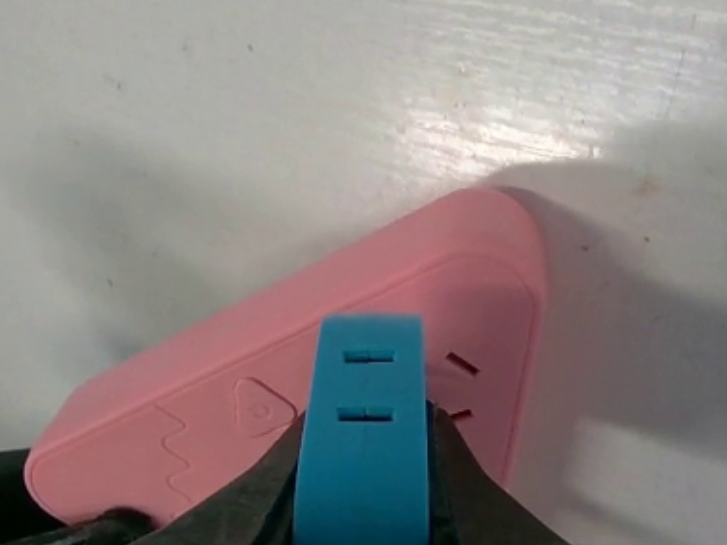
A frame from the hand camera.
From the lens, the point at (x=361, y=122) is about 7 inches away.
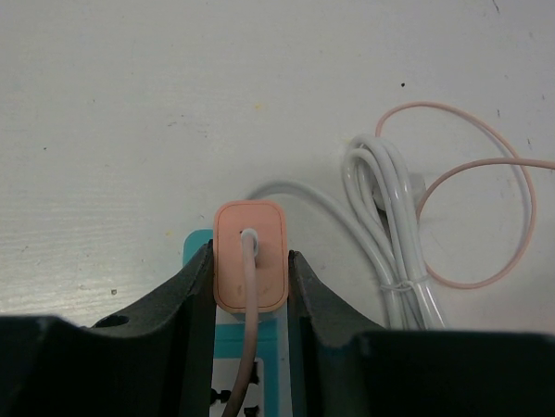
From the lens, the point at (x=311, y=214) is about 9 inches away.
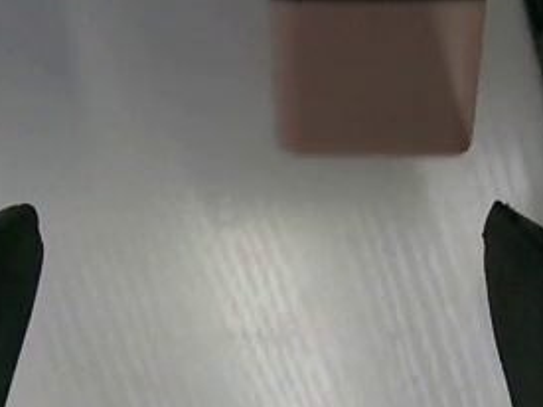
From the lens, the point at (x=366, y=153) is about 6 inches away.
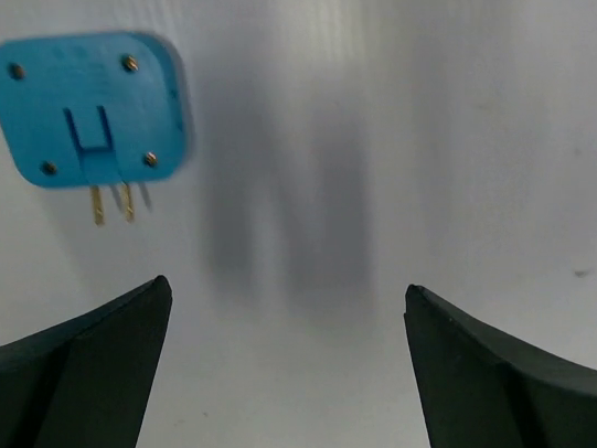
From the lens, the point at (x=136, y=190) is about 8 inches away.
